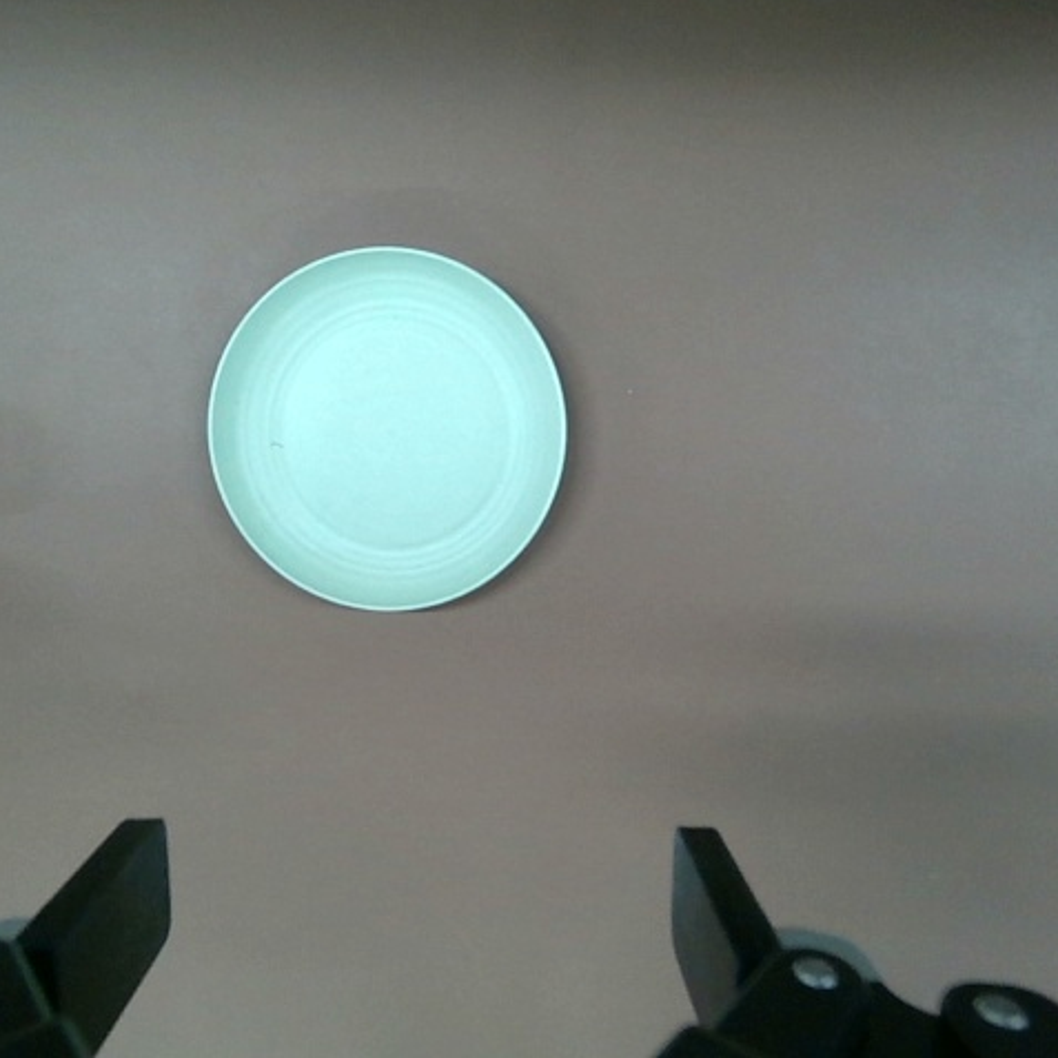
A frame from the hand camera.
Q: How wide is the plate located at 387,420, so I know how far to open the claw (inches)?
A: 8.9 inches
